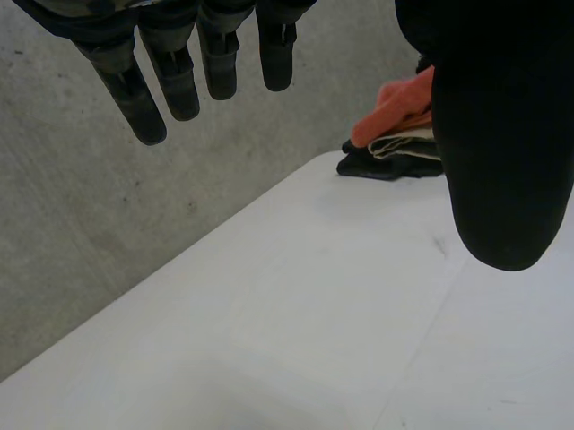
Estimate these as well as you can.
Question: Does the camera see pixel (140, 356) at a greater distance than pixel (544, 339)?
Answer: yep

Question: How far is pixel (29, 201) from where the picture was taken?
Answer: 21.8 inches

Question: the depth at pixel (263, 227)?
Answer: 27.0 inches

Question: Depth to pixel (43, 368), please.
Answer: 20.6 inches

